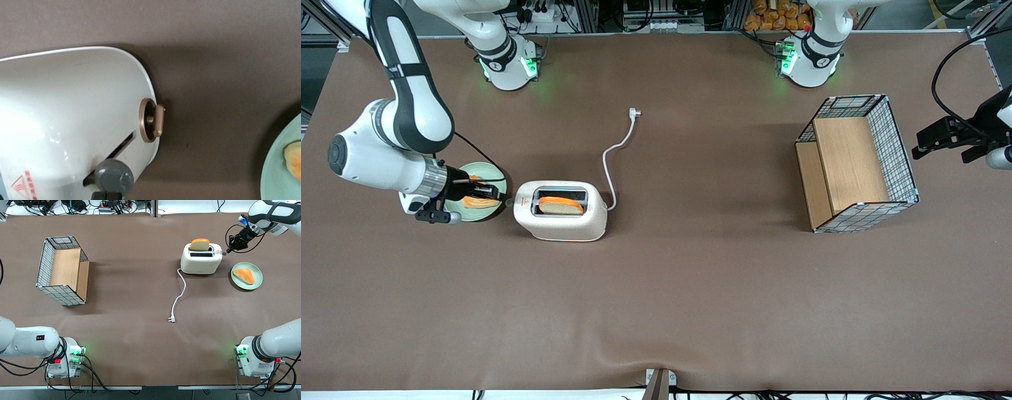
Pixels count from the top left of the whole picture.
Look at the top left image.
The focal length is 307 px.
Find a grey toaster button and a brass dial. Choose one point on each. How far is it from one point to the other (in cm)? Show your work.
Grey toaster button: pixel (114, 177), depth ≈ 17.4 cm
Brass dial: pixel (151, 121), depth ≈ 27.3 cm
Difference in the image plane ≈ 3.8 cm
Depth difference = 27.3 − 17.4 = 9.9 cm
Straight-line distance = √(difference in the image plane² + depth difference²) = √(3.8² + 9.9²) = 10.6 cm
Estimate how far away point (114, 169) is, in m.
0.174
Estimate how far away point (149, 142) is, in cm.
27.1
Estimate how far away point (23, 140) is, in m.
0.173
